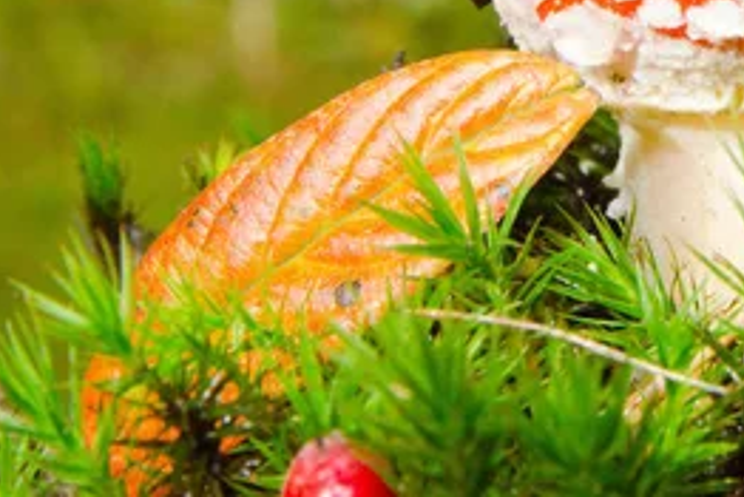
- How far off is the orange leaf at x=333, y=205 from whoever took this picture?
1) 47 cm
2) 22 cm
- 2
